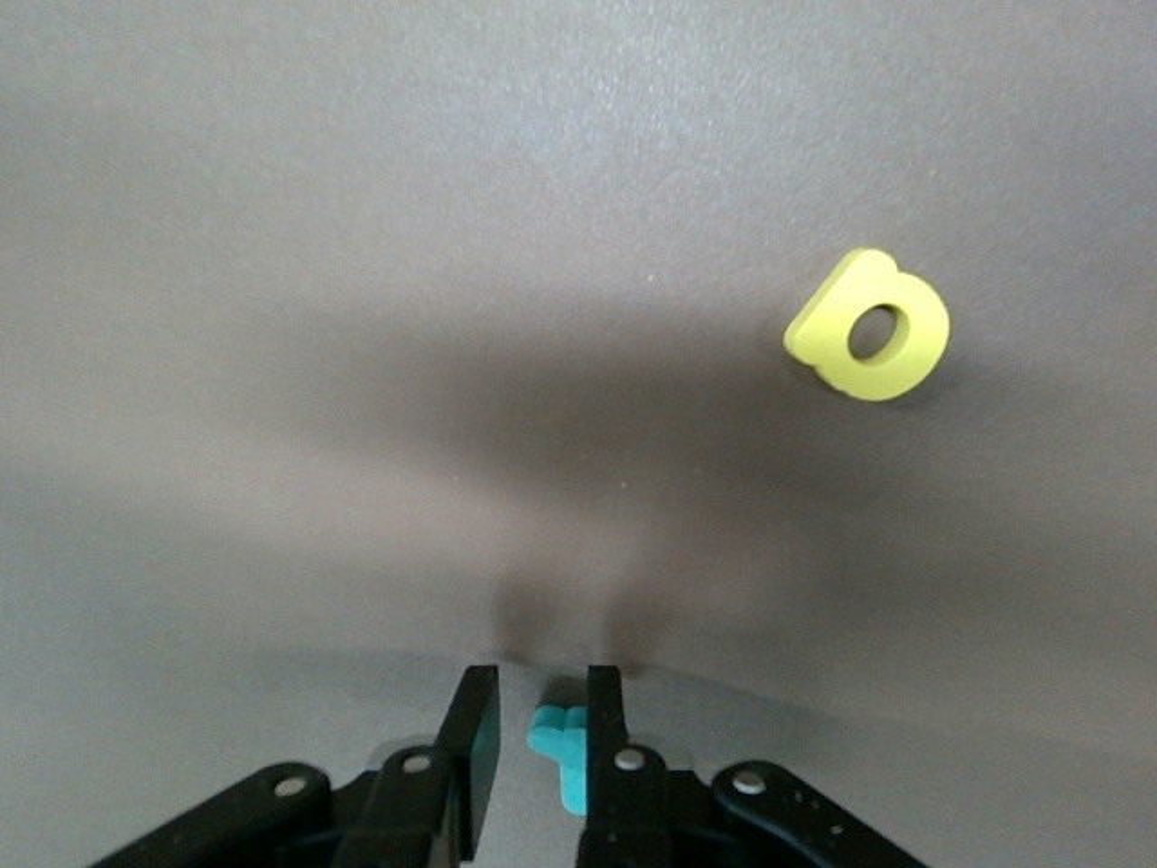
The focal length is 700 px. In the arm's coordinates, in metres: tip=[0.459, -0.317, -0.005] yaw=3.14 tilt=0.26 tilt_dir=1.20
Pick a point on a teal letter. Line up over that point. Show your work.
Teal letter: at (561, 751)
Going straight down, the gripper lands at: (540, 706)
Offset right in the image: about 0.007 m
Offset up in the image: about -0.002 m
Image right, in the arm's axes = (cos(yaw), sin(yaw)) = (cos(3.14), sin(3.14)) = (-1.000, 0.002)
Image up, in the arm's axes = (-sin(yaw), cos(yaw)) = (-0.002, -1.000)
Move = offset right * image right + offset up * image up = 0.007 * (-1.000, 0.002) + (-0.002) * (-0.002, -1.000) = (-0.007, 0.002) m
Target = tip + move = (0.459, -0.317) + (-0.007, 0.002) = (0.452, -0.315) m
Distance to move = sqrt((-0.007)^2 + 0.002^2) = 0.007 m
Lined up before moving (within 0.02 m)? 0.007 < 0.02, so yes
